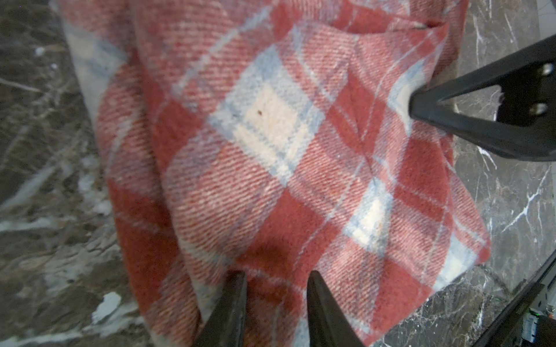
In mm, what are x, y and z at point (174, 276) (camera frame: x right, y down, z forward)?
(-43, 41, 82)

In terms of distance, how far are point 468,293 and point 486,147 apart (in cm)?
19.4

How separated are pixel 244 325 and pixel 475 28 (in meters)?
0.407

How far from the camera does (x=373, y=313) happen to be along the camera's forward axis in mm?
111

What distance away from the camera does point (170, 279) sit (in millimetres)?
81

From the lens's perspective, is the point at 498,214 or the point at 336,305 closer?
the point at 336,305

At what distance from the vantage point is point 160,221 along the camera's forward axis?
0.080m

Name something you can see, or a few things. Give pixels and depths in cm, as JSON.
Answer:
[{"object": "plaid skirt", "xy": [271, 151], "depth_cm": 8.7}, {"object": "table", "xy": [45, 151], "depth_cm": 8.0}]

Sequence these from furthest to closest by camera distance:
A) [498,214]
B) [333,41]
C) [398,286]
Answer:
1. [498,214]
2. [398,286]
3. [333,41]

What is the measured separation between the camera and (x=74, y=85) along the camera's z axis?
3.30 inches

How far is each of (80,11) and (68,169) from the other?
58mm

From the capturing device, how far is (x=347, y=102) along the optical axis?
111mm

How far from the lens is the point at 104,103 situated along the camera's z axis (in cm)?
7.4

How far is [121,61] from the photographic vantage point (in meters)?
0.074

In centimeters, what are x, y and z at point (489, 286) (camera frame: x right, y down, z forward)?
(28.0, 13.9, 25.5)

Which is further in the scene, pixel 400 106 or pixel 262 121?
pixel 400 106

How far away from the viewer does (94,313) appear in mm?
85
